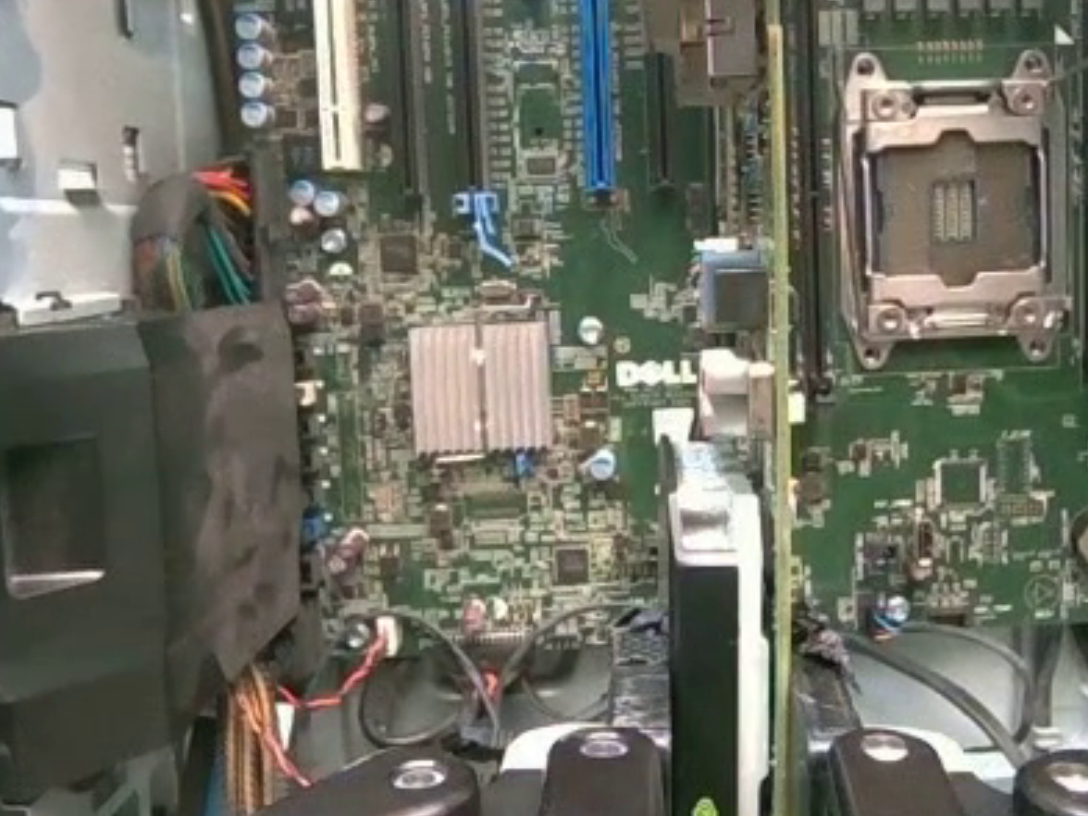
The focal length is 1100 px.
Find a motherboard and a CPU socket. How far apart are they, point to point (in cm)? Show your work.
Motherboard: at (537, 234), depth ~ 35.7 cm
CPU socket: at (947, 165), depth ~ 35.9 cm
Offset across the image ~ 13.6 cm
Depth offset = 35.9 - 35.7 = 0.2 cm
Total distance = sqrt(offset across the image**2 + depth offset**2) = sqrt(13.6**2 + 0.2**2) = 13.6 cm
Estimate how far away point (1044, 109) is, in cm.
35.8
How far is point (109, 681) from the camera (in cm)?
23.7
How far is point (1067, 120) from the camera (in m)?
0.36
